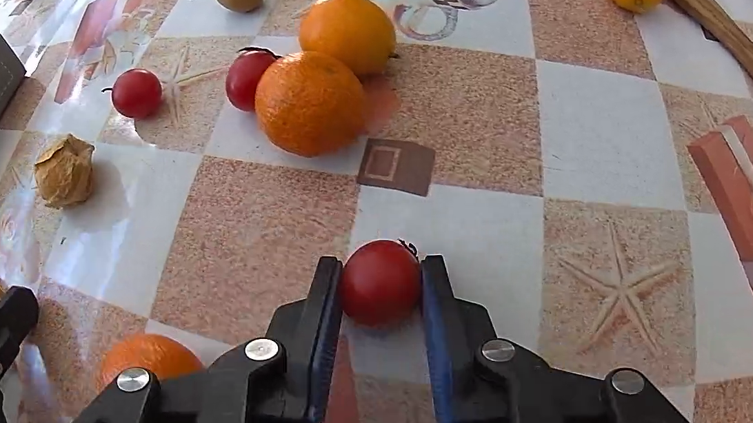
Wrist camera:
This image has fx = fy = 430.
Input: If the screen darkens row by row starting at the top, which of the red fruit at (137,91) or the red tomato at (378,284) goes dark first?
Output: The red fruit.
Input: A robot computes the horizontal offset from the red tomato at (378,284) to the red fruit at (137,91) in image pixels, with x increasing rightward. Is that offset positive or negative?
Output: Negative.
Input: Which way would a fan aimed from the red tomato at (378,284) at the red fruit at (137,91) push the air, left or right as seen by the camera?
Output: Left.
